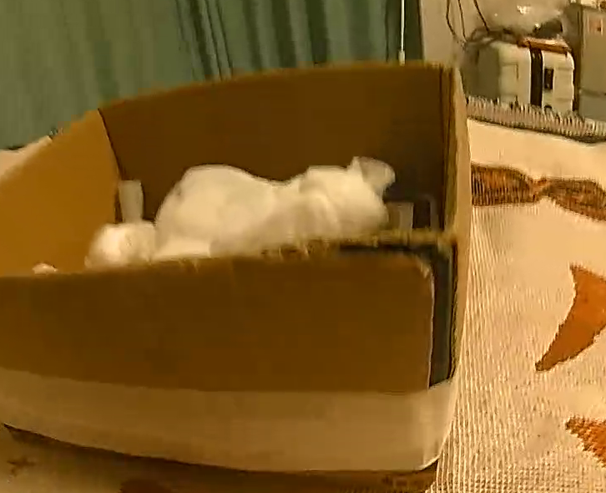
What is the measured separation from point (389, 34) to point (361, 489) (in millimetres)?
2056

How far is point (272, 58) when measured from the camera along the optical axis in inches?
83.11

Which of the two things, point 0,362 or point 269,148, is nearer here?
point 0,362

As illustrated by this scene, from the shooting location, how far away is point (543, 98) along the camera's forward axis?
1.489 metres

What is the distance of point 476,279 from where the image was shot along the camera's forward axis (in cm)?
27.1

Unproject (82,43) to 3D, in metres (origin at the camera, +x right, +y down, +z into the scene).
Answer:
(-0.629, -0.635, 1.347)

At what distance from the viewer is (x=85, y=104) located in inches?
54.49

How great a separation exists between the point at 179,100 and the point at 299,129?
7.3 cm

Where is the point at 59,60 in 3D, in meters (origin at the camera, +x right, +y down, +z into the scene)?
(-0.657, -0.555, 1.266)

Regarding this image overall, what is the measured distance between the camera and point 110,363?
0.489ft

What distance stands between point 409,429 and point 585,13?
1.707 metres

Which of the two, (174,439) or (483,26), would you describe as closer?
(174,439)

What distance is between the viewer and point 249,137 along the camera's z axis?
0.978ft

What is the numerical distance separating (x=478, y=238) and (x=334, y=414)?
0.192 metres

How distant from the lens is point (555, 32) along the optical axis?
1.449 metres

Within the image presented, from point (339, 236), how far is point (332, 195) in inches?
0.62

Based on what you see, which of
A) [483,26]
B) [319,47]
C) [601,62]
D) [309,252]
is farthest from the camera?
[319,47]

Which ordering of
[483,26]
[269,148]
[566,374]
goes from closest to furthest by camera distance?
[566,374], [269,148], [483,26]

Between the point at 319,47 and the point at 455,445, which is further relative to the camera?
the point at 319,47

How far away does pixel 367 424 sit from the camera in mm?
147

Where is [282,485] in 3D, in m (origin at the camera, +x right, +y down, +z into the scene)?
(-0.008, 0.090, 0.180)

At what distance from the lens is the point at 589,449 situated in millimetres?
173

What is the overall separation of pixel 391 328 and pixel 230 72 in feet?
7.129
